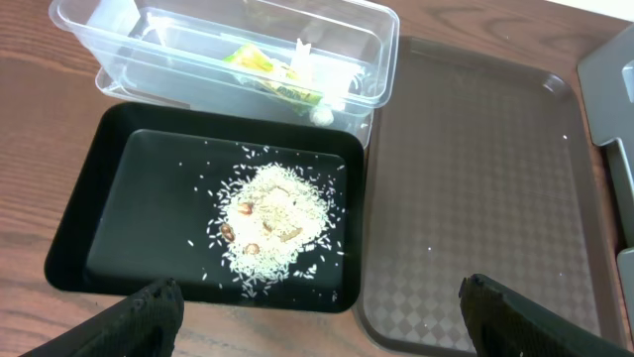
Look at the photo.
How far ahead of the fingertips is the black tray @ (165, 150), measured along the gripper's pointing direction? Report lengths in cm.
Approx. 26.3cm.

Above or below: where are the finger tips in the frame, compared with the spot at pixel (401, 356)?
In the frame, the finger tips are above the spot at pixel (401, 356).

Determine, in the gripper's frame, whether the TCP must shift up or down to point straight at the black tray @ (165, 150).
Move the gripper down.

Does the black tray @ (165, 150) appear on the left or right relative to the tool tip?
It's left for the black tray @ (165, 150).

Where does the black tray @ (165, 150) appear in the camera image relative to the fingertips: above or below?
The black tray @ (165, 150) appears above the fingertips in the camera image.

